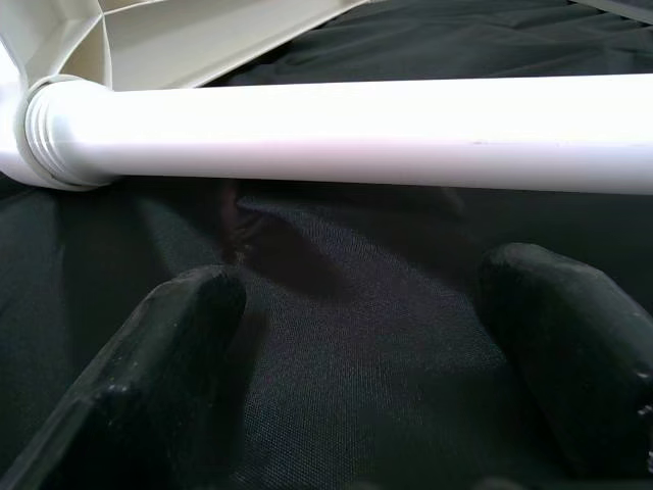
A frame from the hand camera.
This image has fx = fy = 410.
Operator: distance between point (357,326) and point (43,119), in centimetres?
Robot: 16.1cm
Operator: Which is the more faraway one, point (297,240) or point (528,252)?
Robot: point (297,240)
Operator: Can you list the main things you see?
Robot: White pipe, pale divided tray, dark cloth, gripper fingers
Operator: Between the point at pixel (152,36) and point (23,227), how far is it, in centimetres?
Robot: 14.3cm
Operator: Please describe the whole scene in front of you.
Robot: A smooth white tube runs across the upper part of the view, with a ringed white fitting at its left end. Behind it is part of an off-white object with raised walls, and dark fabric covers the surface below. My two dark fingers reach in from the bottom corners.
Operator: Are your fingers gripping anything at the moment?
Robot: No, there is nothing held between my two open fingers.
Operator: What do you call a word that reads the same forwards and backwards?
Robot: A palindrome
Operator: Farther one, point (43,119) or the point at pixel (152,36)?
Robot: the point at pixel (152,36)
